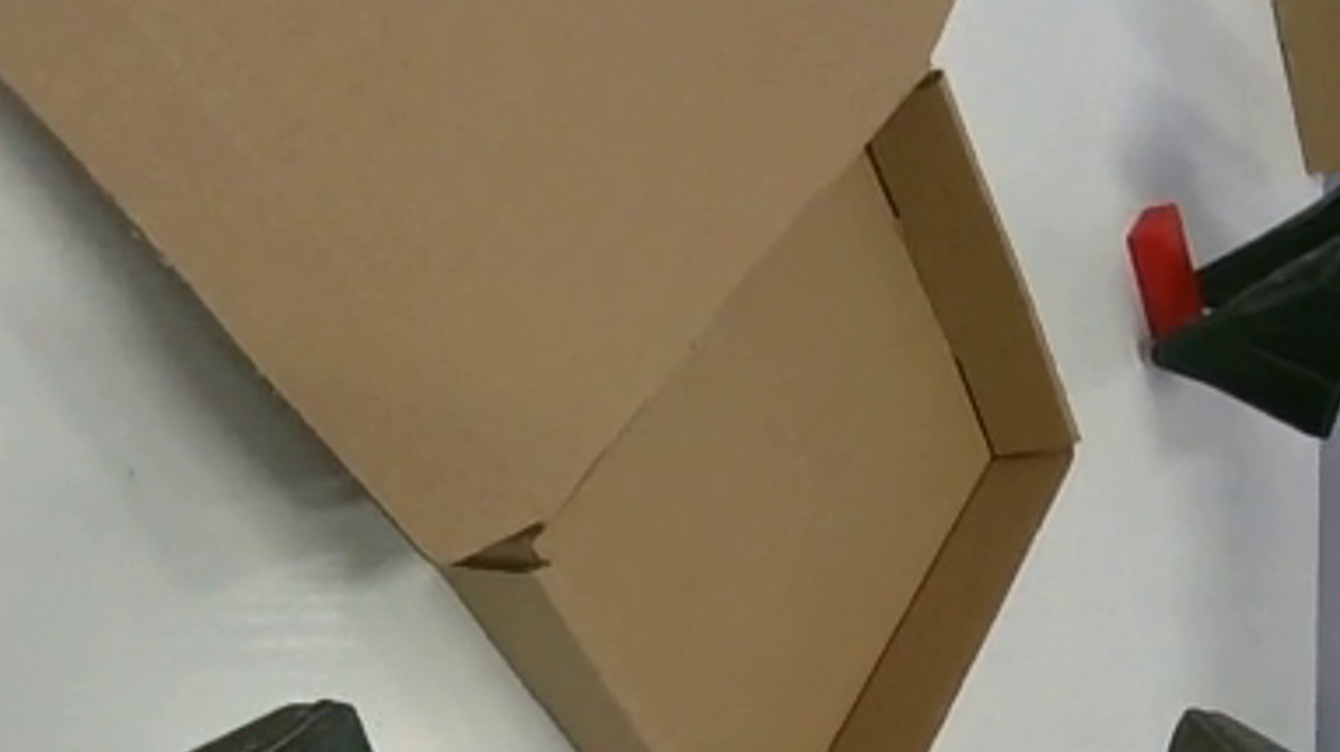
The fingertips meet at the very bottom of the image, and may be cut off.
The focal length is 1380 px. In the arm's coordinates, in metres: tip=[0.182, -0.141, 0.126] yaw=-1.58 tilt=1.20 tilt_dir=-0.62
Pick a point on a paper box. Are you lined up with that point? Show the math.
Paper box: pixel (491, 54)
Where the gripper would land if lowered vertically: (142, 664)
Gap right in the image ~ 0.056 m
Gap up in the image ~ 0.112 m
Image right, in the arm's axes = (cos(yaw), sin(yaw)) = (cos(-1.58), sin(-1.58)) = (-0.009, -1.000)
Image up, in the arm's axes = (-sin(yaw), cos(yaw)) = (1.000, -0.009)
Move = gap right * image right + gap up * image up = 0.056 * (-0.009, -1.000) + 0.112 * (1.000, -0.009) = (0.111, -0.057) m
Target = tip + move = (0.182, -0.141) + (0.111, -0.057) = (0.293, -0.198) m
Length of the move = sqrt(0.111**2 + (-0.057)**2) = 0.125 m
Lined up (within 0.02 m)? 0.125 >= 0.02, so no
